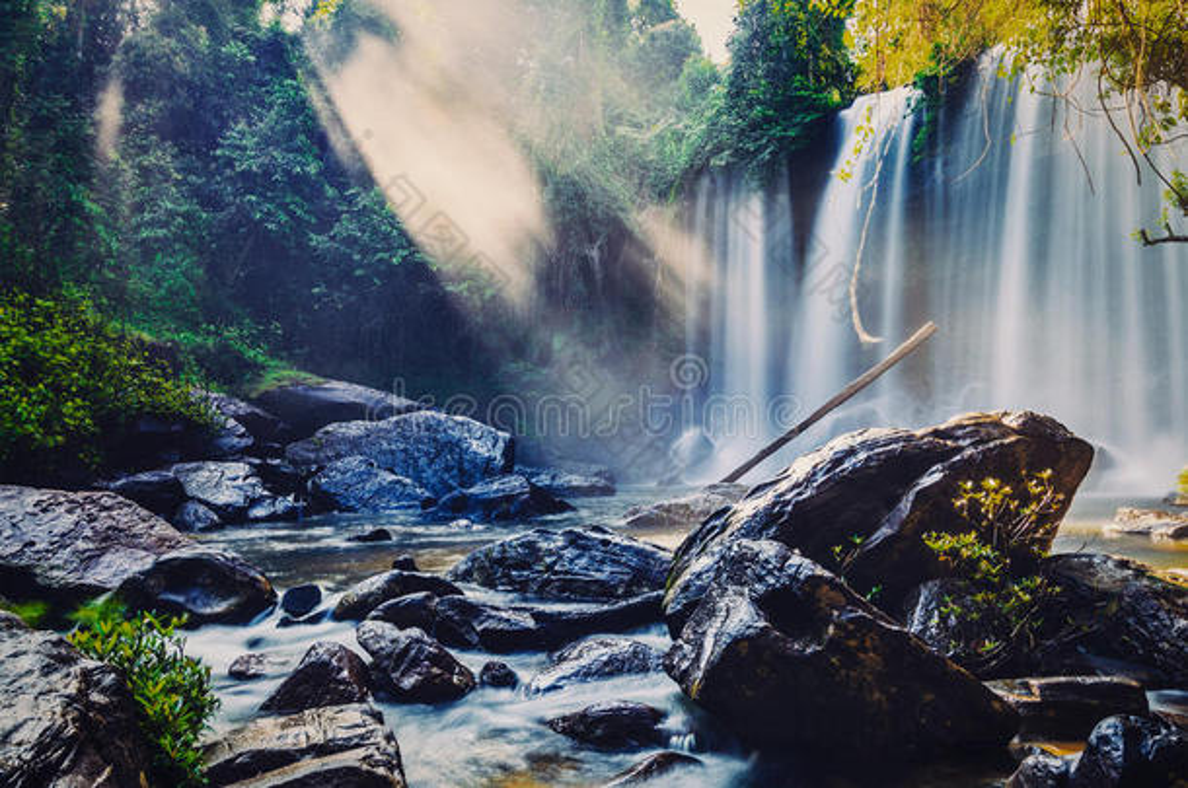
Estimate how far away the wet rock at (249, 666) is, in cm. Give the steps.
Endpoints: (227, 667), (271, 663)
True size ≈ 30.2 cm
Apparent size = √((271 − 227)² + (667 − 663)²) = 44 px
Focal length ≈ 580 px
Depth = focal length × true size ÷ apparent size = 580 × 30.2 ÷ 44 = 398.1 cm
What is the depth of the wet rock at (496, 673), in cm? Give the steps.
Endpoints: (478, 675), (518, 675)
True size ≈ 25.9 cm
Apparent size = 518 − 478 = 40 px
Depth = focal length × true size ÷ apparent size = 580 × 25.9 ÷ 40 = 375.6 cm
